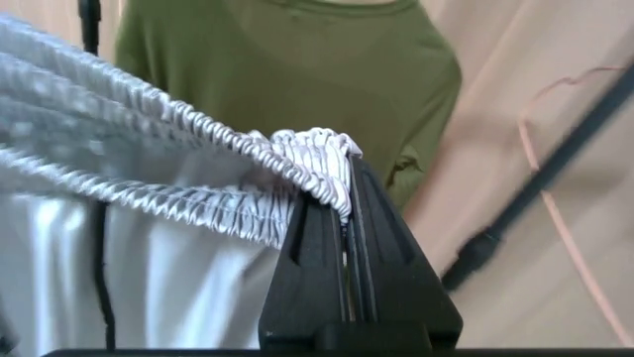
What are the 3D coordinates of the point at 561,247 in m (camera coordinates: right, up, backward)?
(0.473, -0.129, -0.606)

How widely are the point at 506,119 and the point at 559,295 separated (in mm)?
394

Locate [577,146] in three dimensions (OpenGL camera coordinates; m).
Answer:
(0.246, 0.032, -0.296)

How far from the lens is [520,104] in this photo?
1.720ft

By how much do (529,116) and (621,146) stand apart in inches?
5.70

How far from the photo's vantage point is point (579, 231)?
581mm

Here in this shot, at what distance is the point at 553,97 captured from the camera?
0.502 m

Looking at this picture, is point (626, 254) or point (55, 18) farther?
point (55, 18)

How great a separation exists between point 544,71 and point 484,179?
0.205 m

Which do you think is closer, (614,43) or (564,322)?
(614,43)

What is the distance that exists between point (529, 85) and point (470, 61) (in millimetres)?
100

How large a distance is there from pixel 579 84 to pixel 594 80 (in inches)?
0.76

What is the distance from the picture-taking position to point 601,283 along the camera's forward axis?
605mm

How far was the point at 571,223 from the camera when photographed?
0.581m

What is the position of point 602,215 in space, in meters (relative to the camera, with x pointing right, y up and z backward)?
(0.507, -0.062, -0.554)

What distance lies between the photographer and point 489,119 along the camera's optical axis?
0.554 metres

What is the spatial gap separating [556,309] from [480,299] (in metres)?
0.142

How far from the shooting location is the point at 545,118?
1.701ft

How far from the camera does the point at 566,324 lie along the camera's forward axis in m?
0.670

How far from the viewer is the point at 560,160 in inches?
12.12
